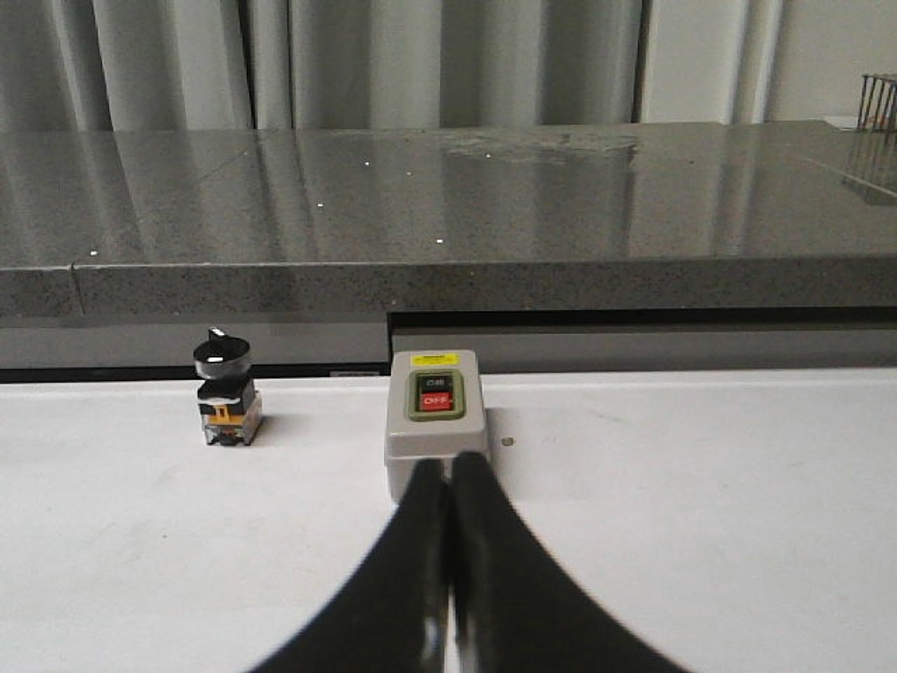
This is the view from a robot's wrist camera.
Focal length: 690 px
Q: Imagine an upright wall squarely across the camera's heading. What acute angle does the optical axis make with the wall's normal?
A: 26 degrees
